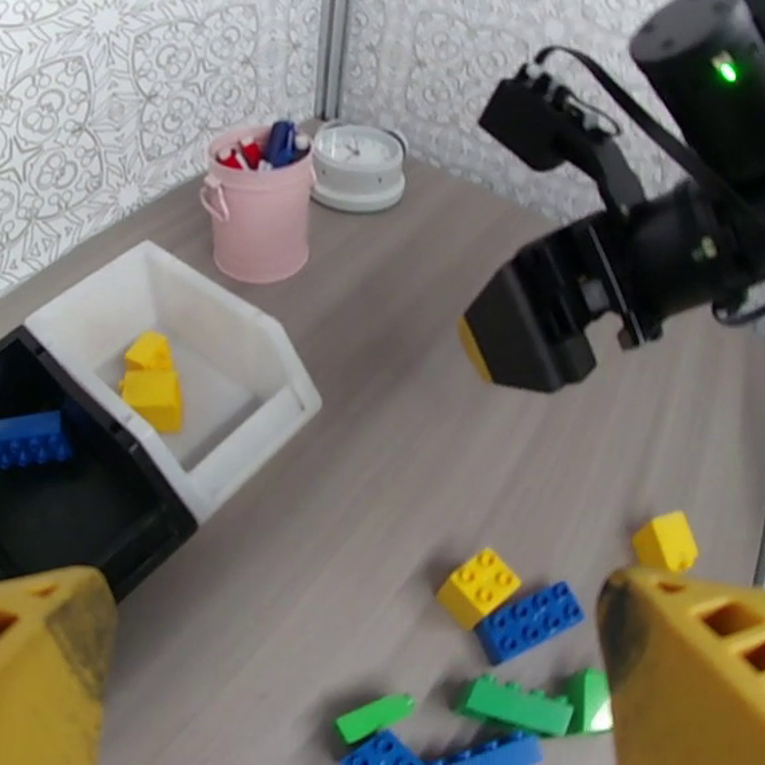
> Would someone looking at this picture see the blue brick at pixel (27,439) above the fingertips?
yes
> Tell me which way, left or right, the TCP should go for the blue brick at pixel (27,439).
left
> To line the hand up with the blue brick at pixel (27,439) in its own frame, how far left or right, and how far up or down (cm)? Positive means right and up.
[-22, -13]
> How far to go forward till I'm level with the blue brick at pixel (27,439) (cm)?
21
